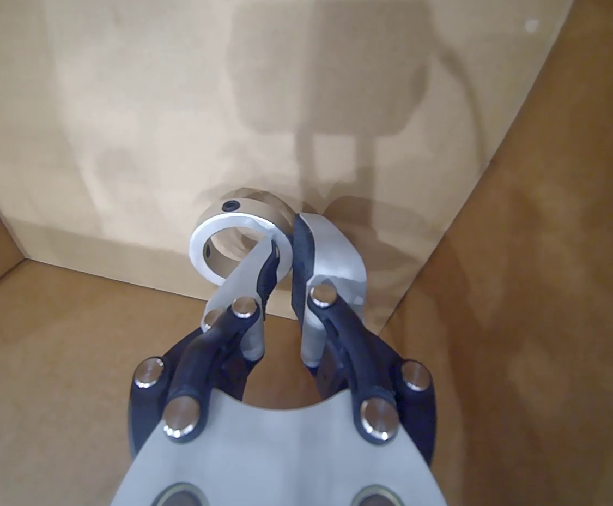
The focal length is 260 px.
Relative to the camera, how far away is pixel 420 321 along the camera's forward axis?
0.14 metres

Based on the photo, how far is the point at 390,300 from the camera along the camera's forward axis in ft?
0.55

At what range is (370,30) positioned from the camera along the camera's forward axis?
84 millimetres

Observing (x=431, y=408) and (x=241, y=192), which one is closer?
(x=431, y=408)

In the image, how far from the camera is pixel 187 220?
0.14 metres

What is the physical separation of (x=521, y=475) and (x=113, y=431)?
0.17 metres

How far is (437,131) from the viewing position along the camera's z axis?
0.339 feet

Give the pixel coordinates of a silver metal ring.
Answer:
(197, 245)

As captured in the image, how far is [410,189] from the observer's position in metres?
0.12

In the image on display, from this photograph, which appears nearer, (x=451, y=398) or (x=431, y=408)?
(x=431, y=408)

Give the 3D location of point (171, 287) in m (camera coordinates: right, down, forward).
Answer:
(-0.098, 0.025, 0.181)

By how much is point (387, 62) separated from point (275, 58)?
41mm

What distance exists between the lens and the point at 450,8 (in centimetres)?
7.8

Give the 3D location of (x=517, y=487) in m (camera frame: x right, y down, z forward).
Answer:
(0.058, 0.065, 0.069)

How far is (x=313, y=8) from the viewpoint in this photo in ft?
0.27

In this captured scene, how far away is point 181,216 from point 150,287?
0.254 ft

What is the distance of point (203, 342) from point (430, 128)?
0.11 metres

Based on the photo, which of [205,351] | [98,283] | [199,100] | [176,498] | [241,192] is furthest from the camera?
[98,283]
